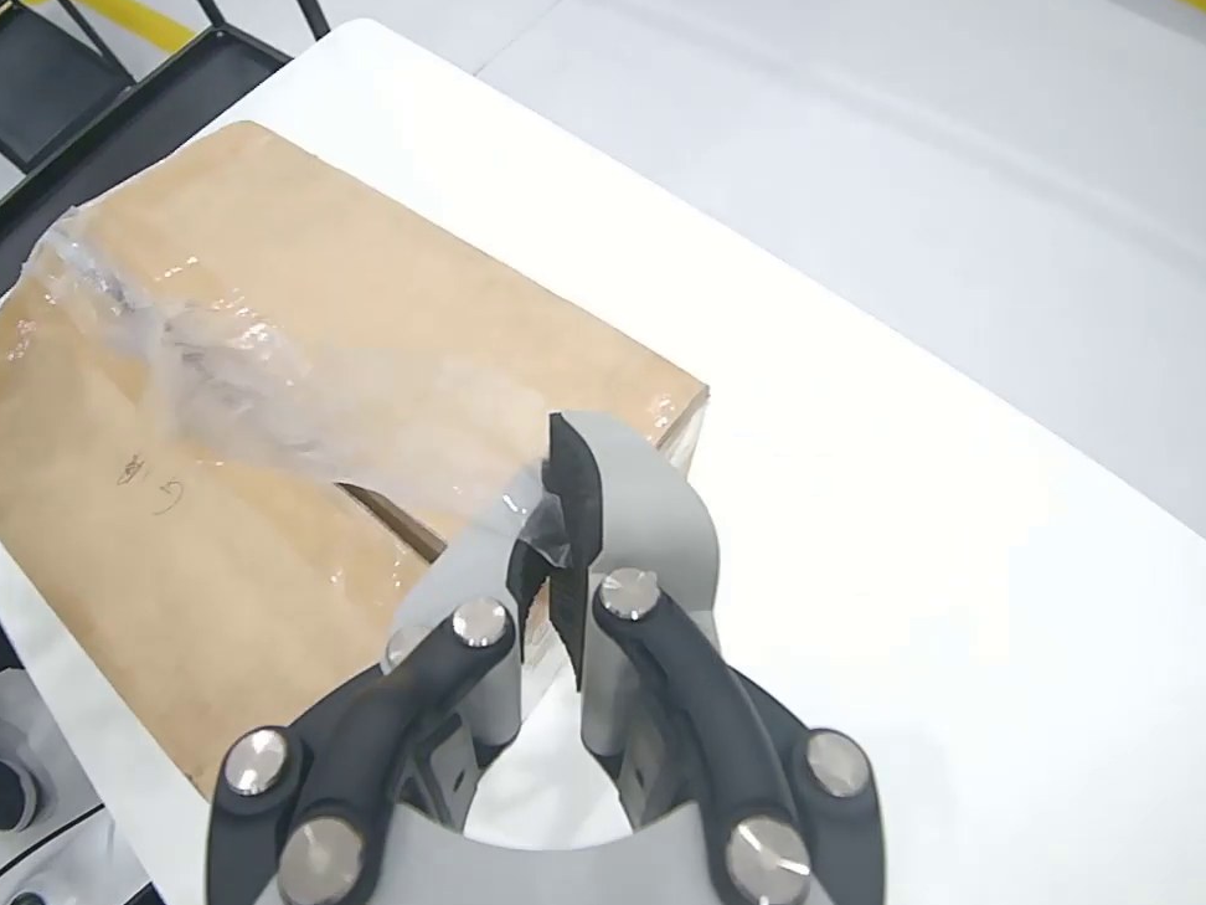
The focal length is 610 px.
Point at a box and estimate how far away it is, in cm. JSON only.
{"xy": [241, 397], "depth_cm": 24.5}
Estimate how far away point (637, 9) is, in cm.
144.1
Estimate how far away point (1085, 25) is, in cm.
134.9
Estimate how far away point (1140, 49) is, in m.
1.311
